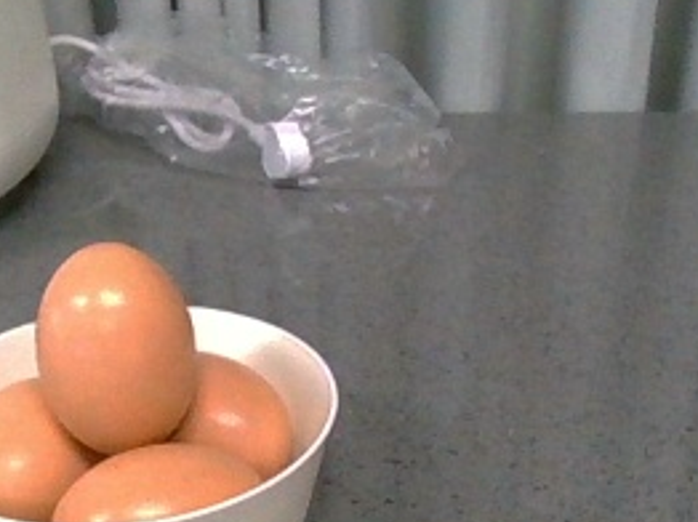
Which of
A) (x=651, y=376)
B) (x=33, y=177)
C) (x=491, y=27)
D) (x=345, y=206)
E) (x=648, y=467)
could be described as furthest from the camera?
(x=491, y=27)

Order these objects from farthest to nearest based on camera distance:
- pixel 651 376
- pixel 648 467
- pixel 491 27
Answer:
pixel 491 27, pixel 651 376, pixel 648 467

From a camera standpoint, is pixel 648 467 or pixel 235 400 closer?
pixel 235 400

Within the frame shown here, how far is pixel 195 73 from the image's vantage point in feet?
2.121

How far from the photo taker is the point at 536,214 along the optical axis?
557 mm

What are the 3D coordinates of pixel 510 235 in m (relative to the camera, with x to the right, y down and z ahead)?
(0.079, -0.011, 0.529)

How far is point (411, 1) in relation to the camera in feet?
2.425

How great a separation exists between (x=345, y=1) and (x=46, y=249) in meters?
0.290

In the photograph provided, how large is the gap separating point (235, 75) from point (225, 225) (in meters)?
0.112

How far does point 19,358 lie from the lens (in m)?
0.320

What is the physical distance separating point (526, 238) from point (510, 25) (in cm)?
25.2

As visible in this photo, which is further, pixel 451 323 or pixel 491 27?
pixel 491 27

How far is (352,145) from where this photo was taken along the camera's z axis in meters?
0.590

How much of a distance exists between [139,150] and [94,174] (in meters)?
0.047

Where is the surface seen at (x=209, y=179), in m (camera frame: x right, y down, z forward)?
(-0.079, -0.045, 0.607)

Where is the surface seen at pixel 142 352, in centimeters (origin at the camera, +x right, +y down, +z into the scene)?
(-5.3, 2.4, 27.1)

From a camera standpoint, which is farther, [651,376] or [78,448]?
[651,376]

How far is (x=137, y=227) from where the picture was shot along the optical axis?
539mm

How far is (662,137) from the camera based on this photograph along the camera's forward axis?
681mm

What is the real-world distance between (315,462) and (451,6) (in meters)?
0.513

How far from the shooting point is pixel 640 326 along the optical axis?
43.8cm

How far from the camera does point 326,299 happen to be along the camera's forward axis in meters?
0.463

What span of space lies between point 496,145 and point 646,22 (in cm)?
15.2
